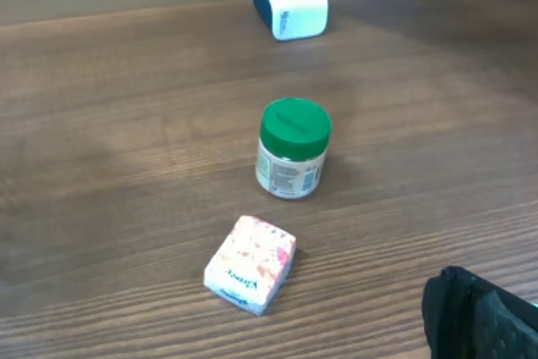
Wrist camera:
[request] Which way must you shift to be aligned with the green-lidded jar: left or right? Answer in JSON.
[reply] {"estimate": "right"}
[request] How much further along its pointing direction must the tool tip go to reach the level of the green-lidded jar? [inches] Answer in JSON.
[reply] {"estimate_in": 12.7}
